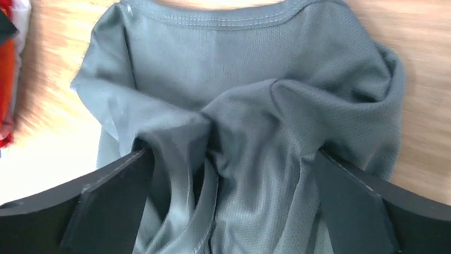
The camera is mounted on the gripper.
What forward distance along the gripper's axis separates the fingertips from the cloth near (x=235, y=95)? 2.9 cm
